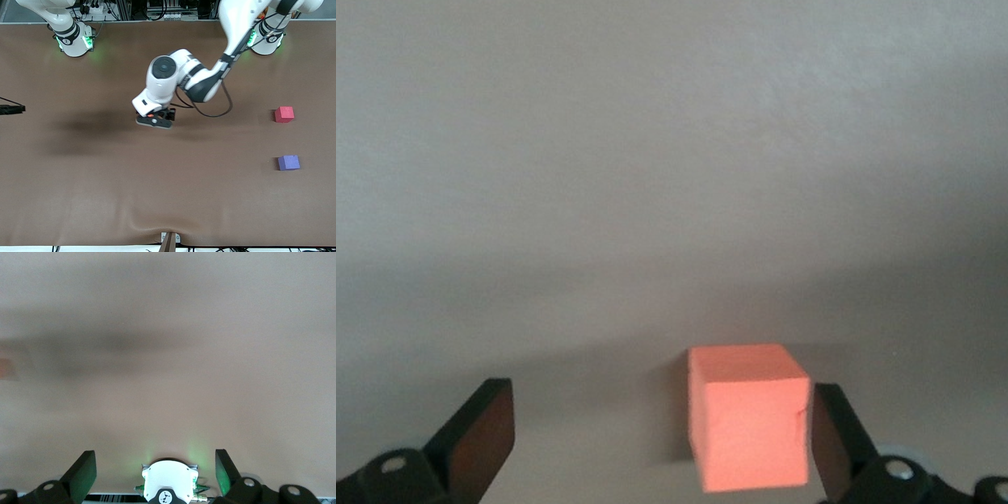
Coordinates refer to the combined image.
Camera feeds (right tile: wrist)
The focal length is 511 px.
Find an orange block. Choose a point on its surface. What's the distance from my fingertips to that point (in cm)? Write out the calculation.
Where the fingertips would meet: pixel (664, 411), depth ≈ 16.4 cm
Orange block: pixel (748, 417), depth ≈ 26.8 cm
Ahead = object depth - fingertip depth = 26.8 - 16.4 = 10.4 cm
Right of the fingertips ≈ 3.8 cm
Down from the fingertips ≈ 4.3 cm
Total distance = √(ahead² + right² + down²) = √(10.4² + 3.8² + 4.3²) = 11.9 cm
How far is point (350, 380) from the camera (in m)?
0.302
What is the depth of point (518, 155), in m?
0.302
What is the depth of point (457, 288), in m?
0.305
